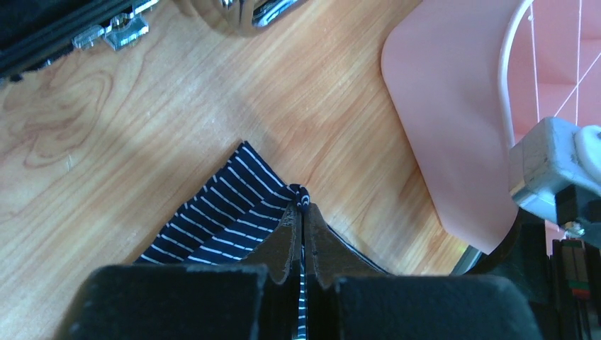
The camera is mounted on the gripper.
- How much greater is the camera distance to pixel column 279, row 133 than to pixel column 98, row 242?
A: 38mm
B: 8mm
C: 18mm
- A
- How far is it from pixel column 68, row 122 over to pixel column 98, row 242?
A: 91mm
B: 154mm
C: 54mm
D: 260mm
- C
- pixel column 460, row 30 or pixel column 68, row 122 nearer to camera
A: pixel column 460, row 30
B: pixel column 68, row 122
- B
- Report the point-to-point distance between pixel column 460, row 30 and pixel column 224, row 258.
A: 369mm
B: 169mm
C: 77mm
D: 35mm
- B
